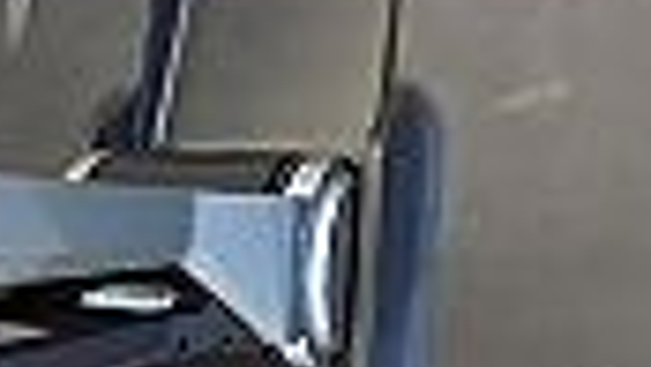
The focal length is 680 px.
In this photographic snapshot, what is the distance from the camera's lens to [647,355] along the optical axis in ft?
1.169

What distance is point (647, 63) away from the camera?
38.9cm

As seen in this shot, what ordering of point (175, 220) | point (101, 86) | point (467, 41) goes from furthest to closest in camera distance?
point (101, 86)
point (467, 41)
point (175, 220)

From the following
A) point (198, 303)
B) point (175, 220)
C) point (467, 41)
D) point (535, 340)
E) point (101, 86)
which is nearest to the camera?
point (175, 220)

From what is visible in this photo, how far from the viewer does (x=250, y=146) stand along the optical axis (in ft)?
1.610

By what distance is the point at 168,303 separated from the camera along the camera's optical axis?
310 millimetres

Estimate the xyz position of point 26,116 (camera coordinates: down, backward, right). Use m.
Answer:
(-0.055, -0.539, -0.244)

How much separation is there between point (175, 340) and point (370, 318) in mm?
126

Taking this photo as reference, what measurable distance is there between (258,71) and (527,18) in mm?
192

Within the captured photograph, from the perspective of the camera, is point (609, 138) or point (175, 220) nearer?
point (175, 220)

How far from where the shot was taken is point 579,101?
0.394 meters

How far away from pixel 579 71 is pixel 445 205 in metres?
0.105

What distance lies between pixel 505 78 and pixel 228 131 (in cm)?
20.1

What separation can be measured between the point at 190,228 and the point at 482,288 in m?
0.185

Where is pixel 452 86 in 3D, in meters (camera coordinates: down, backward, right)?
(-0.057, -0.414, 0.074)

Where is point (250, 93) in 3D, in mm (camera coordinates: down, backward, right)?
(-66, -503, -56)

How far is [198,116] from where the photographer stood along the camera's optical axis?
0.516m

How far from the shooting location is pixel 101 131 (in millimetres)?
498

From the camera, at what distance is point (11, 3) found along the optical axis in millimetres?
563

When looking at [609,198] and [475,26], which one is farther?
[475,26]

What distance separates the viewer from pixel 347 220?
0.368 meters

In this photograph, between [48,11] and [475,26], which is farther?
[48,11]

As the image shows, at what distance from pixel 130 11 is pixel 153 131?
0.305 ft
